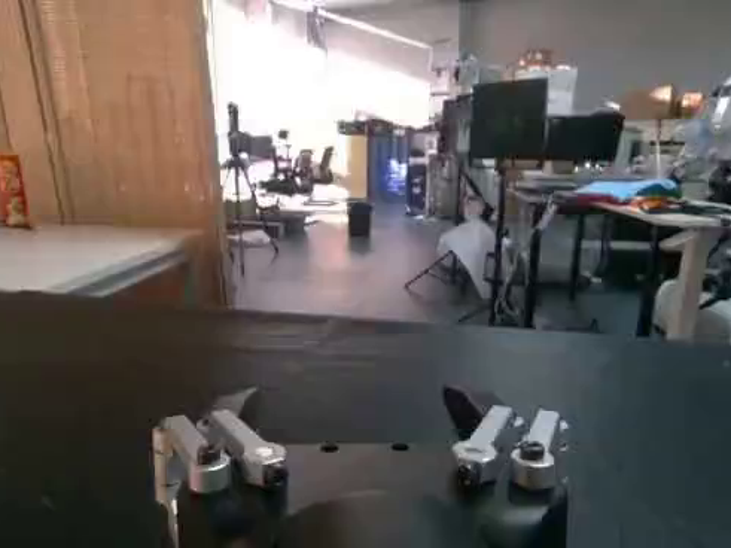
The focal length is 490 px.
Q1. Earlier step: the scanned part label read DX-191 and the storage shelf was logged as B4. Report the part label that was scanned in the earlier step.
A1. The scanned part label was DX-191.

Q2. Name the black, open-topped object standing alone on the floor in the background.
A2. A trash bin

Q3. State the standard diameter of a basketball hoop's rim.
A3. 18 inches (about 46 cm)

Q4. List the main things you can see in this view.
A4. There are metal gripper linkages, a dark surface, a pale table, a red package, a tan panel, tripods, monitors, a black bin and cluttered desks.

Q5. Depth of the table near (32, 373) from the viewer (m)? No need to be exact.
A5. around 0.5 m

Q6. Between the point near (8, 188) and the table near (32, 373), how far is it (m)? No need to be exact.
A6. around 1.1 m

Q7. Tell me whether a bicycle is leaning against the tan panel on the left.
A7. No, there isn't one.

